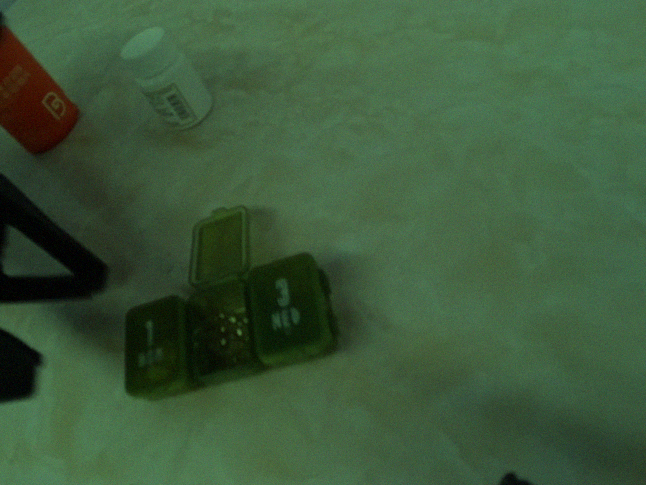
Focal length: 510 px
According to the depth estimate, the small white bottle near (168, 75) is 11.0 inches from the camera.
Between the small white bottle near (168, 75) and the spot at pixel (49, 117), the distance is 5.0 inches.
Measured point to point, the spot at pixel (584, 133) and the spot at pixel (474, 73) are 2.8 inches apart.
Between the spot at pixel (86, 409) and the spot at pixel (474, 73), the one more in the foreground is the spot at pixel (86, 409).
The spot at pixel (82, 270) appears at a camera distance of 9.3 inches.
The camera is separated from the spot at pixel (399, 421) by 7.1 inches.
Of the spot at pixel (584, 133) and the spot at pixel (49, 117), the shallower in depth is the spot at pixel (584, 133).
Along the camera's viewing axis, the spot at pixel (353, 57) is 11.8 inches out.
